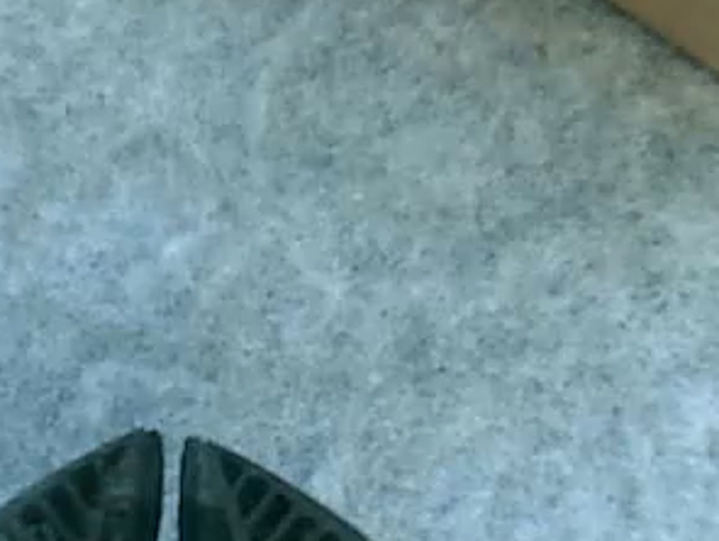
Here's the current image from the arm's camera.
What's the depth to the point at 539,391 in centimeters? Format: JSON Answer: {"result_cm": 14.5}
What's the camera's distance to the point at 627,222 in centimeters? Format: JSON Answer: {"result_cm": 14.9}
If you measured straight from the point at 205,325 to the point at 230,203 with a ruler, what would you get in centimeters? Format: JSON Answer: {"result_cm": 1.7}
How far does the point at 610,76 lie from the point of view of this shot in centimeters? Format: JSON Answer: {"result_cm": 15.2}
